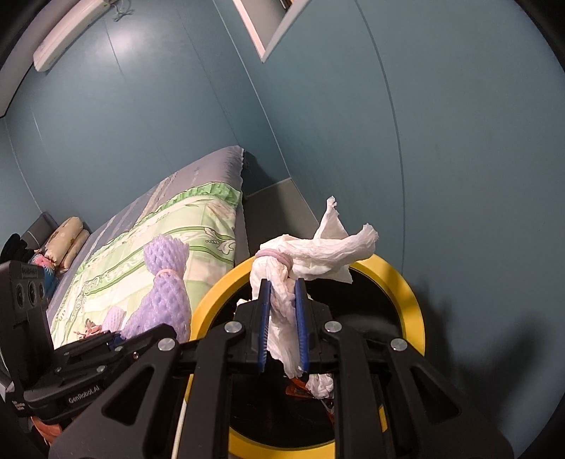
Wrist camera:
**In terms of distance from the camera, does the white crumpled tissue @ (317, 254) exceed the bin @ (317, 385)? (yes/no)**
No

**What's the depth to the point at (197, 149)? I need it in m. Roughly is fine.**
1.50m

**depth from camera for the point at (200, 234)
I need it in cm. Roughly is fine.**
52cm

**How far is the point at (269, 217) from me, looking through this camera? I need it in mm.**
1445mm

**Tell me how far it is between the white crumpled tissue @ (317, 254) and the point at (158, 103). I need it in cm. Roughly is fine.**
174cm

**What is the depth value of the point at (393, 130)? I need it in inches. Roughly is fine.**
8in

